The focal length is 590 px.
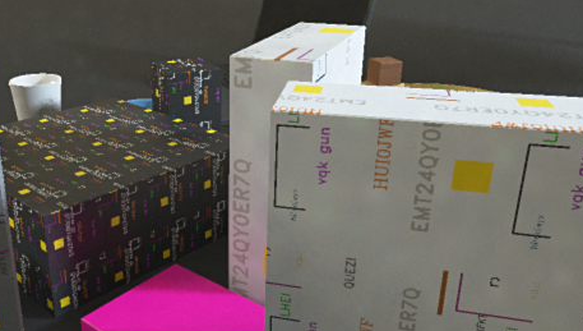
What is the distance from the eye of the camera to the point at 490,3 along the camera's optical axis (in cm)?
240.9

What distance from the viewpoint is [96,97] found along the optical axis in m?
1.039

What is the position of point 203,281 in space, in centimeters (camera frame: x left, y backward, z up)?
(7.2, -47.7, -9.4)

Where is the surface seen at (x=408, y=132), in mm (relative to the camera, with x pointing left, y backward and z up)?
(-54, -290, 16)

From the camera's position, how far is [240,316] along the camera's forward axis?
1.442ft

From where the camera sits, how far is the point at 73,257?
0.453 m

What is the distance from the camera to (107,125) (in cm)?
61.5

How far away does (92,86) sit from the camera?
3.649 feet

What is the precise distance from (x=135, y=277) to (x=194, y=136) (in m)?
0.158

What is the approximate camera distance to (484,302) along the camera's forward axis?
0.318 metres

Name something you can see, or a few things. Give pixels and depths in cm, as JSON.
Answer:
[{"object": "block", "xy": [384, 70], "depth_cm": 68.7}]

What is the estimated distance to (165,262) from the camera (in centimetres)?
53.8
